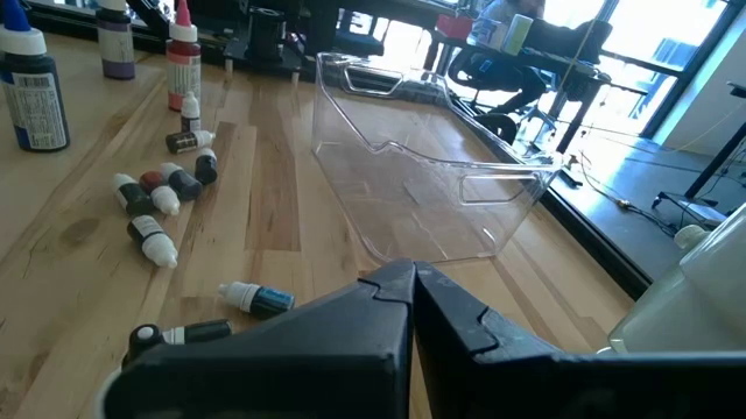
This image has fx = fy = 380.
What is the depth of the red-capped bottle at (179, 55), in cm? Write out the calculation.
Actual size: about 3.5 cm
Edges: (167, 55), (199, 55)
Size in the image = 199 - 167 = 32 px
Distance = focal length * actual size / size in the image = 380 * 3.5 / 32 = 41.6 cm
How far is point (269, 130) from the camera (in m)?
0.466
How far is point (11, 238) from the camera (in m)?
0.240
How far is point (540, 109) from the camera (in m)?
3.694
